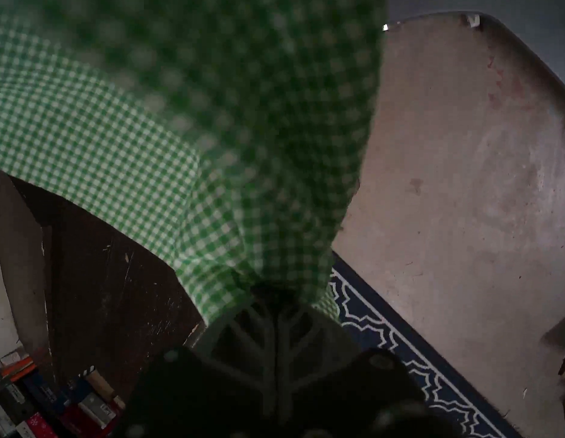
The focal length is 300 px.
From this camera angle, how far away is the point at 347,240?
0.579 m

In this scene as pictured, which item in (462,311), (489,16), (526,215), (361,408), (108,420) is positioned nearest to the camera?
(361,408)

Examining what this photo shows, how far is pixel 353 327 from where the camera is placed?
24.47 inches

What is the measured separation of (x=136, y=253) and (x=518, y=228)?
72.5 cm

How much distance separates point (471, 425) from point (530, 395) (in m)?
0.149

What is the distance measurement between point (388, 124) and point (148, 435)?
511 millimetres

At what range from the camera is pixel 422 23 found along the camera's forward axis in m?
0.403

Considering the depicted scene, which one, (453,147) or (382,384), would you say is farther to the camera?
(453,147)

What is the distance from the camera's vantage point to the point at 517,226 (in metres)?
0.431

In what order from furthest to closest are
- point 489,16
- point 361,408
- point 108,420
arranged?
point 108,420, point 489,16, point 361,408

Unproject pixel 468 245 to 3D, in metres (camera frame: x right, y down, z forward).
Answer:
(0.317, 0.044, 0.478)

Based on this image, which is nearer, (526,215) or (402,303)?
(526,215)

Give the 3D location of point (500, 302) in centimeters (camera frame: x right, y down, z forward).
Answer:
(38.8, 14.8, 47.7)

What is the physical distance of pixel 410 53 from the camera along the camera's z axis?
1.396 feet

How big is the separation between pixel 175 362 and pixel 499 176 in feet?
1.696

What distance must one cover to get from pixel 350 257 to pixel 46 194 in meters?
0.573

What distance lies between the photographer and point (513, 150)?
403 mm

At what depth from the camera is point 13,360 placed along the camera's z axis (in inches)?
38.28

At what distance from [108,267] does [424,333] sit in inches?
28.52

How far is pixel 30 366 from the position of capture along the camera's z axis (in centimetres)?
106.6

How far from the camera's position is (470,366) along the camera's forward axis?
53.6 centimetres

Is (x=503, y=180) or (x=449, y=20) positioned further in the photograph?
(x=503, y=180)

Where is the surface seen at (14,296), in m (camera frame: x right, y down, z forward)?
(-0.772, 0.223, 0.713)
